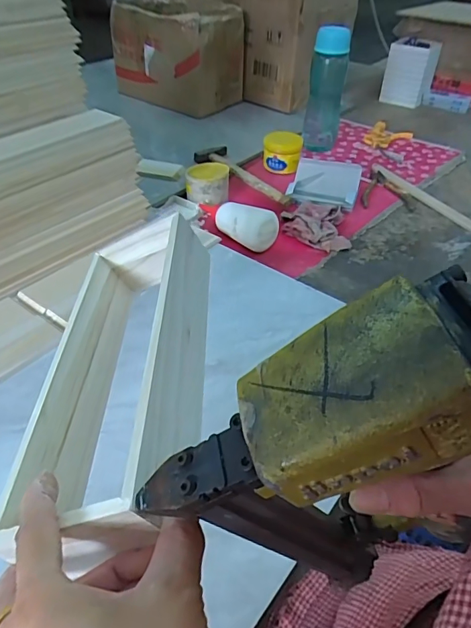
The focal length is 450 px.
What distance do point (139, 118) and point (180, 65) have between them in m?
0.167

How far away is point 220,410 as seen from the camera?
0.476 meters

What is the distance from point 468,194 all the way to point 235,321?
600mm

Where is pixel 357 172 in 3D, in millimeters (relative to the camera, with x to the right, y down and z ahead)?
(234, -273, 871)

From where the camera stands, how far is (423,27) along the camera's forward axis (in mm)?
1260

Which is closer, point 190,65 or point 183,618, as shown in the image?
point 183,618

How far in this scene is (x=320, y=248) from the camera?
0.721 metres

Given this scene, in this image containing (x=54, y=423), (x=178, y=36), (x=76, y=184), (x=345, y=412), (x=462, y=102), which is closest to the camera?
(x=345, y=412)

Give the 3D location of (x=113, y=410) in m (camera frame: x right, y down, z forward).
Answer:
(-0.124, 0.099, 0.462)

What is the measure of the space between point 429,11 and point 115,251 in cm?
136.0

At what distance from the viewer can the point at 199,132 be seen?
1.079 metres

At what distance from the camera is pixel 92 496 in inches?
15.79

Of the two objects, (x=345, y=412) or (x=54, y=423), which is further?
(x=54, y=423)

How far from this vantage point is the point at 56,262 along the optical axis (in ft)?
2.110

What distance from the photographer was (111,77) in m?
1.380

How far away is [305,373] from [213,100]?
3.864 feet

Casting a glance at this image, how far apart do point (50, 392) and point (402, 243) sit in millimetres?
608

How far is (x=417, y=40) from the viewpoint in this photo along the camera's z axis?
4.160 ft

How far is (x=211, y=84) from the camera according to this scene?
1159 mm

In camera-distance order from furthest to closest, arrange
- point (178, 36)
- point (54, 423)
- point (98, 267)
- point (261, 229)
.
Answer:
point (178, 36)
point (261, 229)
point (98, 267)
point (54, 423)

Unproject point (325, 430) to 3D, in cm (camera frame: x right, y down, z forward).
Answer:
(3.2, 4.2, 16.3)

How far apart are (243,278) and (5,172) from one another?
0.321 m

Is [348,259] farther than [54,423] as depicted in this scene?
Yes
